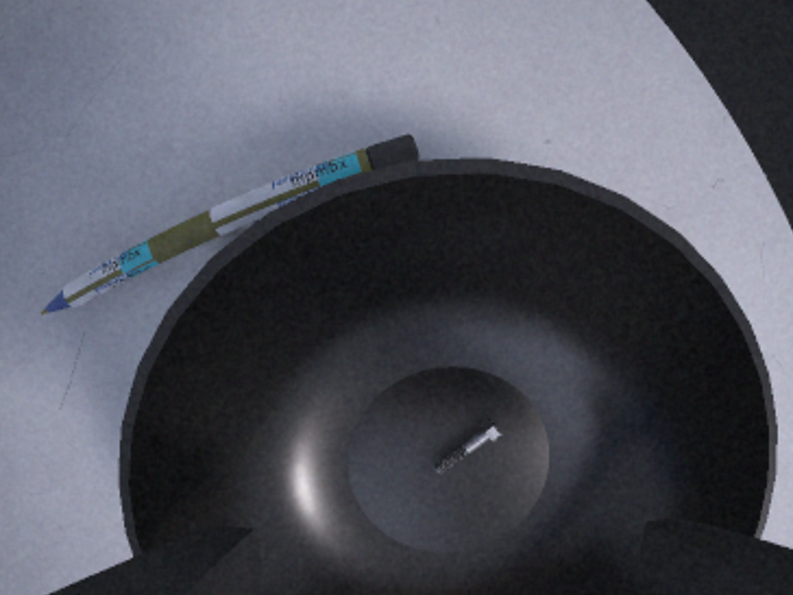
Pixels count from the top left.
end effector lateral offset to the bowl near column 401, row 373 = 1.3 centimetres left
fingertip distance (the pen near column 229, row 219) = 11.1 centimetres
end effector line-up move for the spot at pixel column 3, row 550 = 21.3 centimetres left, 5.6 centimetres down
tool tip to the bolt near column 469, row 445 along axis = 4.2 centimetres
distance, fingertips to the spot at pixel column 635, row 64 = 16.3 centimetres
